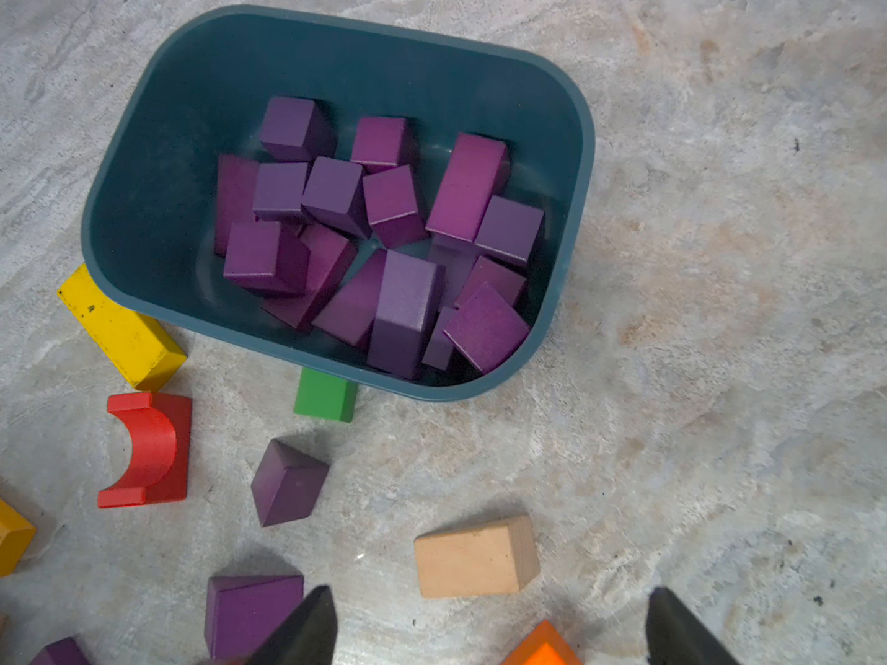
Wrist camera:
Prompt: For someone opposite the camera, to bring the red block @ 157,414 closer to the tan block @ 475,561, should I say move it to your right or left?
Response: left

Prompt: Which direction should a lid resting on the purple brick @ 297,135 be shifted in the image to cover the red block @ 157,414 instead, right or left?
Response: left

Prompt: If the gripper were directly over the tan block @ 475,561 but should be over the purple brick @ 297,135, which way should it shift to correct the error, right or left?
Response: left

